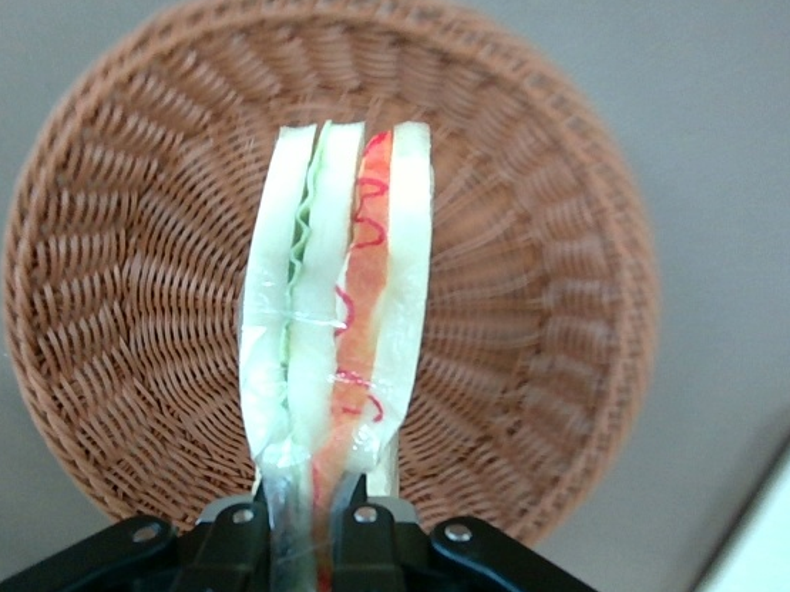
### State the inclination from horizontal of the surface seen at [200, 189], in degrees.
approximately 4 degrees

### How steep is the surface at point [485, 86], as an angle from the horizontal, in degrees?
approximately 64 degrees

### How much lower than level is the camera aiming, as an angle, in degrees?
approximately 76 degrees

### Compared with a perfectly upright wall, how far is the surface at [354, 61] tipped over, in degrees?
approximately 35 degrees

